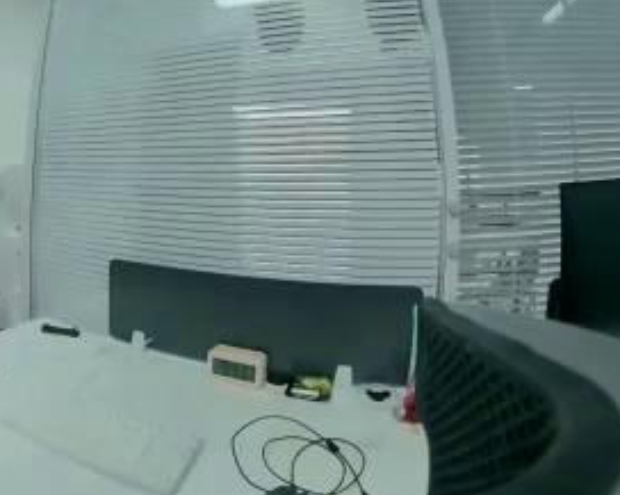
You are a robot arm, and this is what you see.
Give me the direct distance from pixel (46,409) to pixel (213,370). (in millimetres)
401 millimetres.
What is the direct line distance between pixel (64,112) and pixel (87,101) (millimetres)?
109 millimetres.
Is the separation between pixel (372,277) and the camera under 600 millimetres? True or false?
False.
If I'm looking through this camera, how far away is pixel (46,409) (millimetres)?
595 millimetres.
